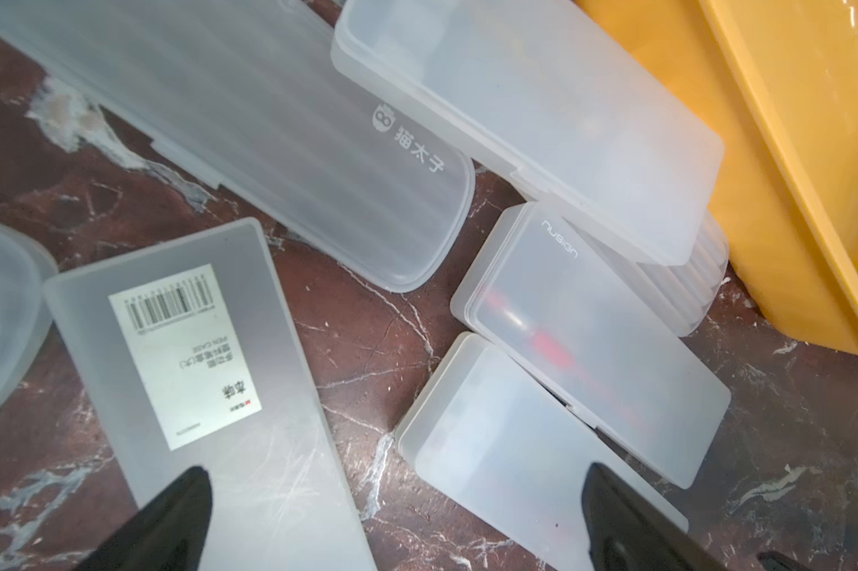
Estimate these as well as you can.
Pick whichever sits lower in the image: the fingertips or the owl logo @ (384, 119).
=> the fingertips
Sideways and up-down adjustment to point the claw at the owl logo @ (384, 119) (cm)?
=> left 0.5; up 6.7
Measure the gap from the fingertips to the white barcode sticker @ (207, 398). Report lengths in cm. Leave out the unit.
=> 8.0
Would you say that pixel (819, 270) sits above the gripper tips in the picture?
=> yes
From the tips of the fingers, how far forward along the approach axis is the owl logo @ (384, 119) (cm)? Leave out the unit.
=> 11.3
